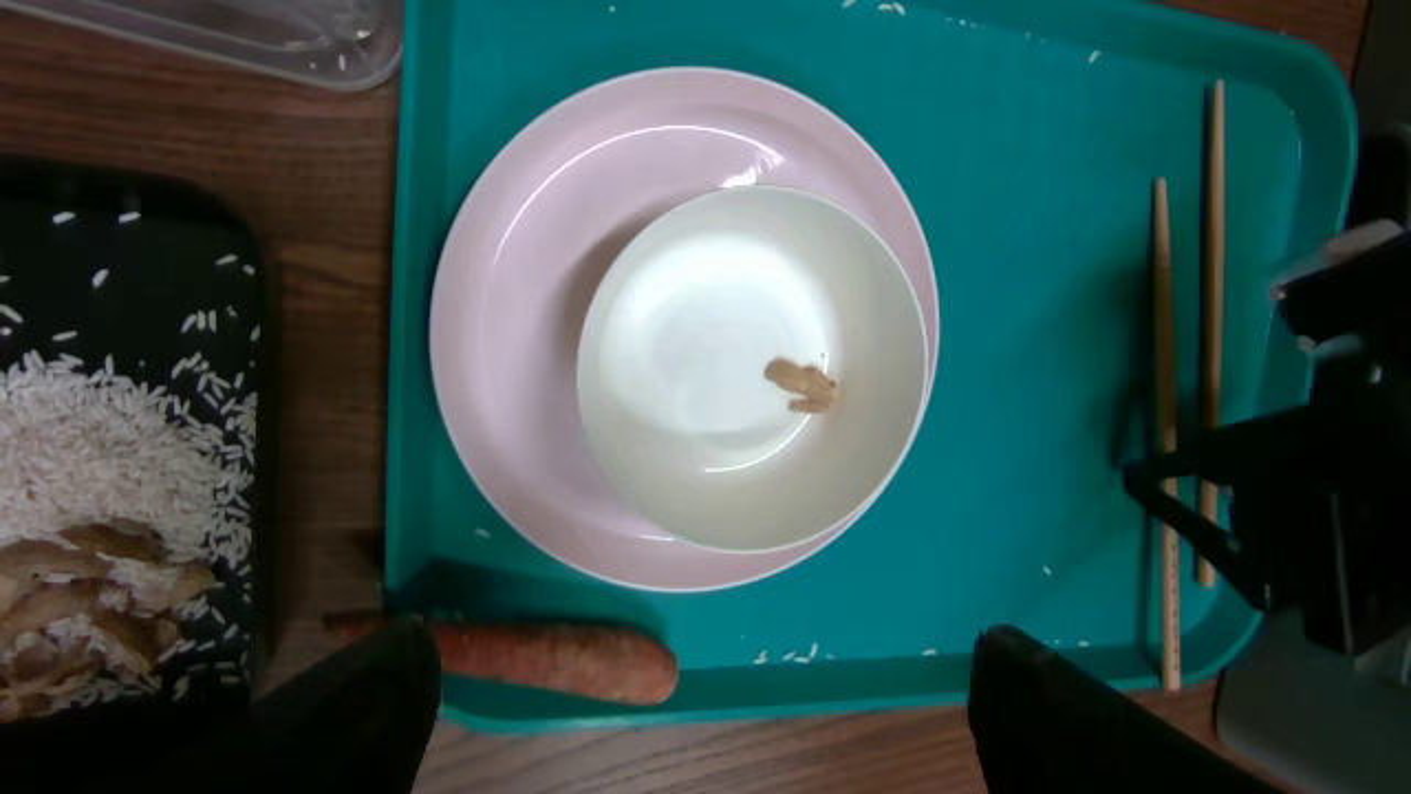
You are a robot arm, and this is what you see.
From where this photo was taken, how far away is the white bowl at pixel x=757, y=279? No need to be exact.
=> 27 cm
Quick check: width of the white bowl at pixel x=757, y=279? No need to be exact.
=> 12 cm
